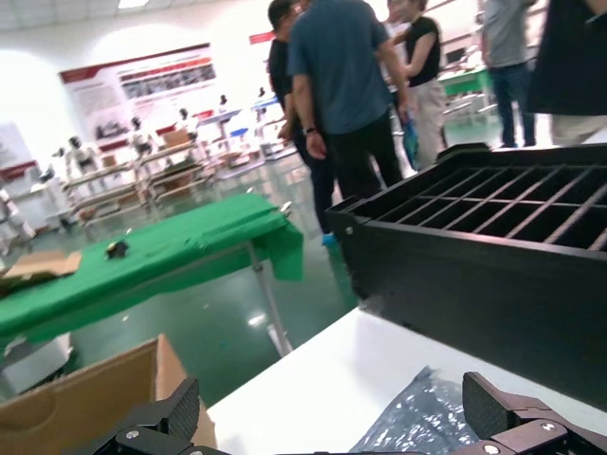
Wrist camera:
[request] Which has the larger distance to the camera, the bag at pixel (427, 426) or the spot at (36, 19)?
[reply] the spot at (36, 19)
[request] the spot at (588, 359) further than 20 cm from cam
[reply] yep
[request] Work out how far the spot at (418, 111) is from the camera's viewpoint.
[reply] 244.3 cm
